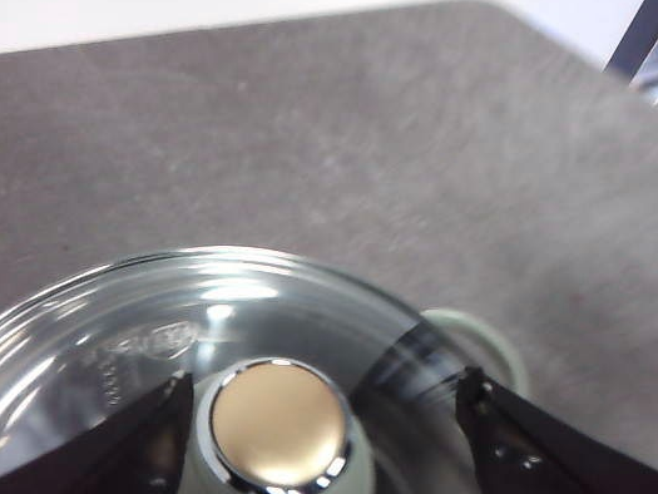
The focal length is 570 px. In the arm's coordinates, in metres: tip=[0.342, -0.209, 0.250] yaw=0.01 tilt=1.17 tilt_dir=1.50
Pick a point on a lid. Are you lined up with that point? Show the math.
Lid: at (313, 455)
Spot straight below the gripper: (303, 468)
Gap right in the picture ≈ 0.003 m
Gap up in the picture ≈ 0.004 m
Picture right, in the arm's axes = (cos(yaw), sin(yaw)) = (cos(0.01), sin(0.01)) = (1.000, 0.010)
Picture up, in the arm's axes = (-sin(yaw), cos(yaw)) = (-0.010, 1.000)
Move = gap right × picture right + gap up × picture up = 0.003 × (1.000, 0.010) + 0.004 × (-0.010, 1.000) = (0.003, 0.004) m
New position = tip + move = (0.342, -0.209) + (0.003, 0.004) = (0.345, -0.205) m
Distance to move = √(0.003² + 0.004²) = 0.005 m
Lined up (within 0.02 m)? 0.005 < 0.02, so yes
